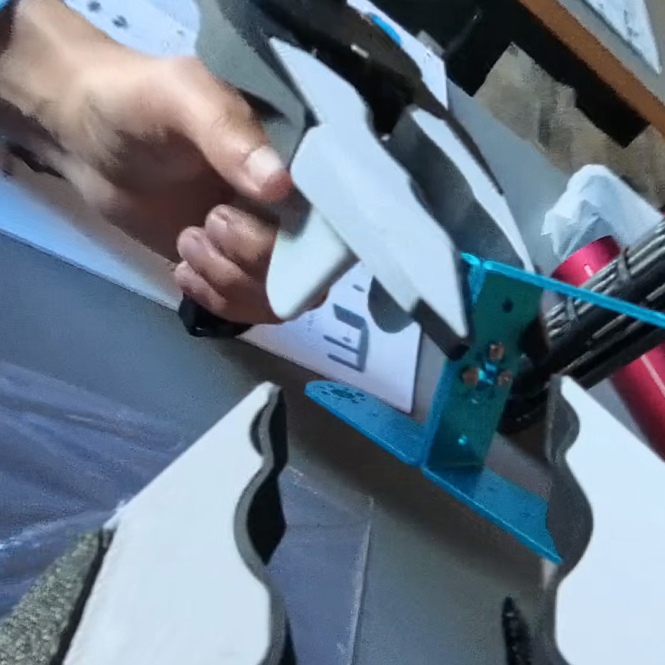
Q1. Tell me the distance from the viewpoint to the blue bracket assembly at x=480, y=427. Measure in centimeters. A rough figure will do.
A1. 16

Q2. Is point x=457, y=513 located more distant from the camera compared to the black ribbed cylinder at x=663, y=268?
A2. Yes

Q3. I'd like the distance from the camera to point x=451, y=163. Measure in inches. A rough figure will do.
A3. 8

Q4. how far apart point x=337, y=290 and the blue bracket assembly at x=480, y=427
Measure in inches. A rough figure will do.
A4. 9

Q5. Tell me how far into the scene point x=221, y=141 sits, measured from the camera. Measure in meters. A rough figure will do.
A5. 0.21

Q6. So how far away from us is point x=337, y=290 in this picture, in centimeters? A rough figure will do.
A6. 39

